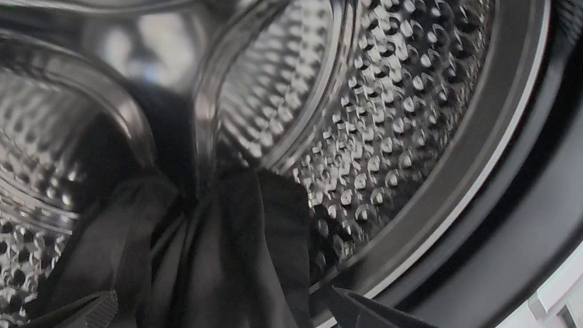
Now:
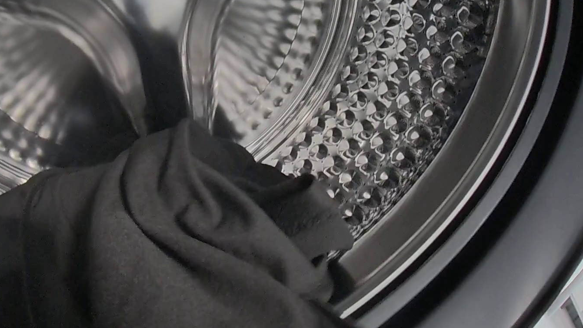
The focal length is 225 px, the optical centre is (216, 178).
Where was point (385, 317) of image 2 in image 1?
out of view
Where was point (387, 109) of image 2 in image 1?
[372, 157]
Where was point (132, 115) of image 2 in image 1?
[145, 167]
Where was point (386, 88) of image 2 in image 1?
[372, 137]
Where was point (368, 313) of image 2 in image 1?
out of view
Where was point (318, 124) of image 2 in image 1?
[309, 165]
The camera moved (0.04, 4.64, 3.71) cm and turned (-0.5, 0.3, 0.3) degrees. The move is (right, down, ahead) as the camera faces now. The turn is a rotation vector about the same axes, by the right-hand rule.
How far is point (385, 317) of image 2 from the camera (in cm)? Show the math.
Same point in image 1: out of view, so can't triangulate
Depth by eye: about 8.7 cm
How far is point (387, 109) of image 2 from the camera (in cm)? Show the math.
Same point in image 1: (372, 157)
Lens distortion: too large to triangulate
Depth by eye: about 20.3 cm
